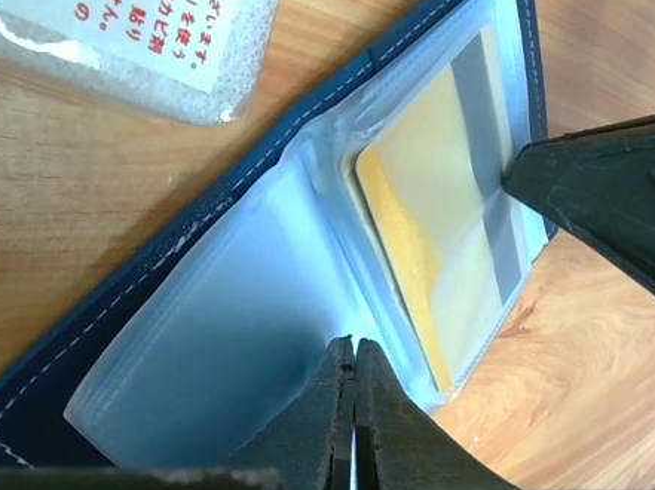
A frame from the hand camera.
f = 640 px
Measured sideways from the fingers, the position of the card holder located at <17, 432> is 2.0 inches to the left.
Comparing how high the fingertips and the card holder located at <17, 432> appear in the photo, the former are higher.
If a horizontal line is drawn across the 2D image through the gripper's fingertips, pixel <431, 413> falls below it.
